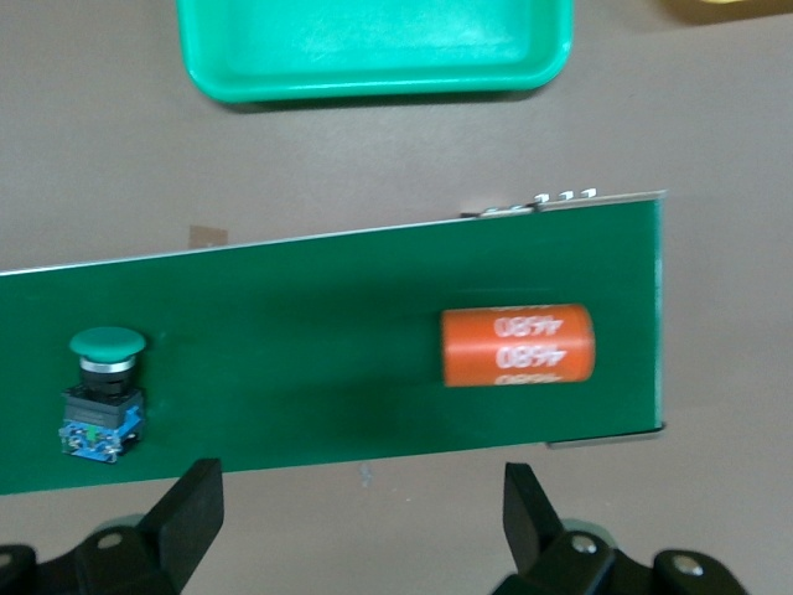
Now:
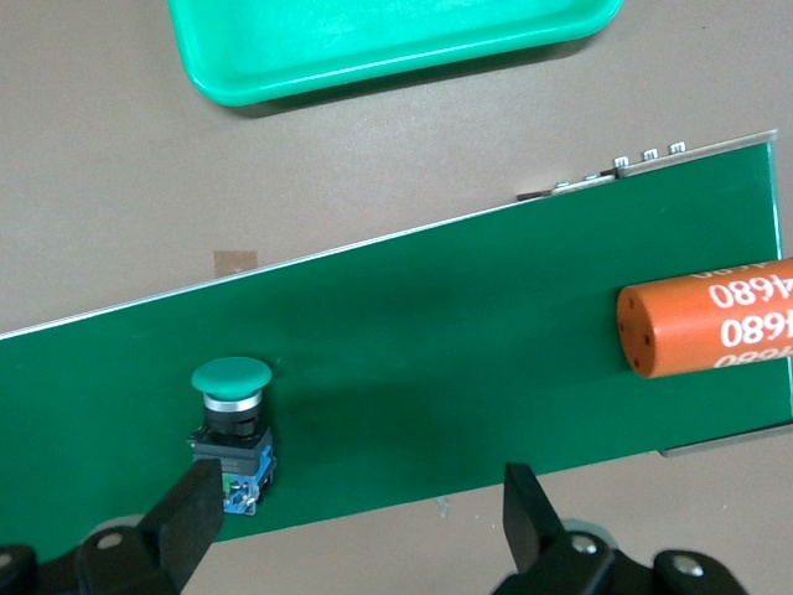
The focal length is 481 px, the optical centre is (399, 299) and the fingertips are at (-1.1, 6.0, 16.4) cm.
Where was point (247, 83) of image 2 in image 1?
[238, 83]
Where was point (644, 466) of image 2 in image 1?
[534, 455]
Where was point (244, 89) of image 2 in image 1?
[235, 88]
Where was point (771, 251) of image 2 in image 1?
[651, 290]
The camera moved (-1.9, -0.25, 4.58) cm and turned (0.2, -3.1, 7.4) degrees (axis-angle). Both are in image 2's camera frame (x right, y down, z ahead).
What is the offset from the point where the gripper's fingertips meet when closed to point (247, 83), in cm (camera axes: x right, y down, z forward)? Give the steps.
In image 1: (238, 83)
Lens distortion: small
Corrected for the turn = (238, 83) rotated by (-0.2, 3.1, -7.4) degrees = (241, 109)
Disparity in y = 109 - 83 = 26 px
Pixels from centre = 109 - 299 = -190 px
Depth = (focal length * move down - pixels from centre * move ahead) / disparity = (481 * (-0.25) - (-190) * 4.58) / 26 = (-120.25 - (-870.2)) / 26 = 749.95 / 26 = 28.8 cm
Right of the camera: about -9.2 cm
Down from the camera: about -13.1 cm
From the fingertips = (right, down, depth) - fingertips = (-9.2, -13.1, 28.8) - (-1.1, 6.0, 16.4) = (-8.1, -19.1, 12.4) cm
Between the fingers? no
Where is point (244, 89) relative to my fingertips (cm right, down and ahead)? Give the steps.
In image 1: (235, 88)
Lens distortion: small
Corrected for the turn = (235, 88) rotated by (-0.2, 3.1, -7.4) degrees = (239, 115)
Disparity in y = 115 - 89 = 26 px
Pixels from centre = 115 - 299 = -184 px
Depth = (focal length * move down - pixels from centre * move ahead) / disparity = (481 * (-0.25) - (-184) * 4.58) / 26 = (-120.25 - (-842.72)) / 26 = 722.47 / 26 = 27.8 cm
Right of the camera = (x - centre x) * depth / focal length = (244 - 399) * 27.8 / 481 = -9.0 cm
Down from the camera = (y - centre y) * depth / focal length = (89 - 299) * 27.8 / 481 = -12.1 cm
From the fingertips = (right, down, depth) - fingertips = (-9.0, -12.1, 27.8) - (-1.1, 6.0, 16.4) = (-7.9, -18.1, 11.4) cm
Between the fingers? no
